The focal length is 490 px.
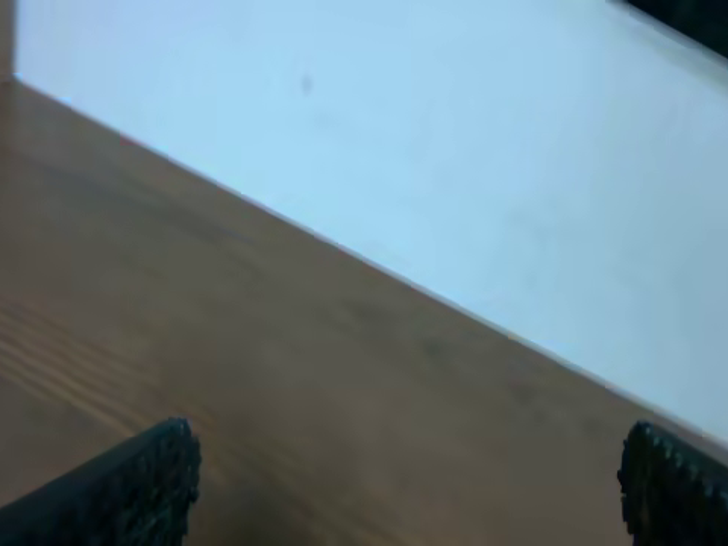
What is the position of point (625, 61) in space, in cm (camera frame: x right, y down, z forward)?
(25.5, -20.7, 45.5)

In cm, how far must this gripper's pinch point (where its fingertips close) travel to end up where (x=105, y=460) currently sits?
5.1

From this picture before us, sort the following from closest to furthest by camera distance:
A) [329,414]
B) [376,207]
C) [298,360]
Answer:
[329,414], [298,360], [376,207]

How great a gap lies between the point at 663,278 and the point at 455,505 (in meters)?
0.36

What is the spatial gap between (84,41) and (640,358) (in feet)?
2.53

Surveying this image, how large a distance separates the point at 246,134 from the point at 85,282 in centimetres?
25.5

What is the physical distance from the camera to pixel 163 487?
8.7 centimetres

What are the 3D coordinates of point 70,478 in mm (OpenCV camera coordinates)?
(-41, 29, 73)

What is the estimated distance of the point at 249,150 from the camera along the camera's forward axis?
604 millimetres

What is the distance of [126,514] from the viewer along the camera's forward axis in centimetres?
7.8

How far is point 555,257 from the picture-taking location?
560mm

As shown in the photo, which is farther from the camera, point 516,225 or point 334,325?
point 516,225

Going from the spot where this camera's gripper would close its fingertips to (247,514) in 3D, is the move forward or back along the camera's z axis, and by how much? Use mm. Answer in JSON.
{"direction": "forward", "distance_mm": 233}

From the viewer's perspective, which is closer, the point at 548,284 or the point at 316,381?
the point at 316,381

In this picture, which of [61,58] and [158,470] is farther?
[61,58]

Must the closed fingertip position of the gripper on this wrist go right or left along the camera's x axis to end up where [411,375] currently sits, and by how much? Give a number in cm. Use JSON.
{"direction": "right", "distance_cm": 4.0}

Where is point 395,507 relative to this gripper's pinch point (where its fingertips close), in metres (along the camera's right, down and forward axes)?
(0.015, 0.142, 0.274)

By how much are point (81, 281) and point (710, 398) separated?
71.7 centimetres

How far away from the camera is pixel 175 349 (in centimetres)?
41.1

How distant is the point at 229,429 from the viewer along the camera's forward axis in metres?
0.37

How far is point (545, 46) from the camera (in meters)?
0.47

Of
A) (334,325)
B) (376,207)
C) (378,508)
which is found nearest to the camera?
(378,508)

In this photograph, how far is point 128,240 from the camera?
1.619 feet

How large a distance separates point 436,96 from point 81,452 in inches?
17.23

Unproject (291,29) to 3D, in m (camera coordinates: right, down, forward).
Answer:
(-0.075, -0.258, 0.530)

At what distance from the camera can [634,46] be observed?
44.7 cm

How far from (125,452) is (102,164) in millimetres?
571
